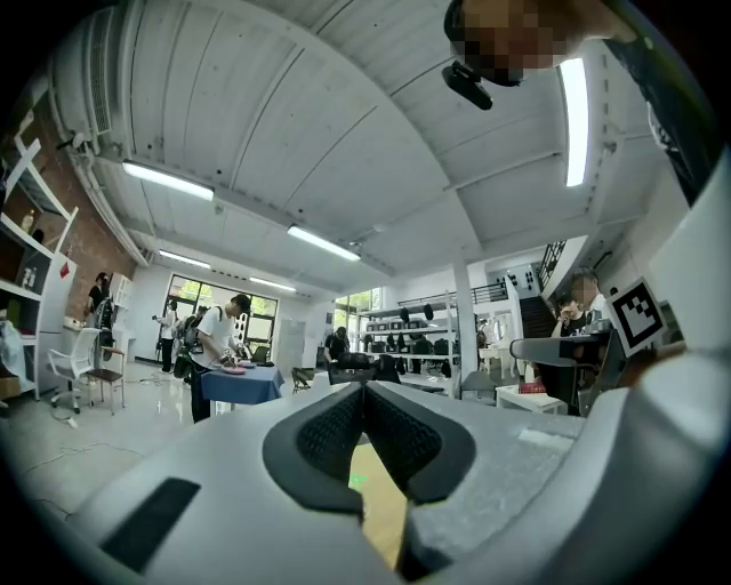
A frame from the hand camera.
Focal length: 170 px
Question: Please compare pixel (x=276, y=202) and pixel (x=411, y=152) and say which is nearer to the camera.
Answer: Of pixel (x=276, y=202) and pixel (x=411, y=152), the lower depth value goes to pixel (x=411, y=152).

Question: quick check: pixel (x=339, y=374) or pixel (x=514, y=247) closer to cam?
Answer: Between pixel (x=514, y=247) and pixel (x=339, y=374), the nearer to the camera turns out to be pixel (x=339, y=374).

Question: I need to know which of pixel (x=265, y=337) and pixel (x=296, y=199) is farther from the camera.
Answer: In this photo, of pixel (x=265, y=337) and pixel (x=296, y=199), the more distant one is pixel (x=265, y=337).

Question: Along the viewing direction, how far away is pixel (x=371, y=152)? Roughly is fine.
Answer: From where the picture was taken, pixel (x=371, y=152) is about 1.4 metres away.

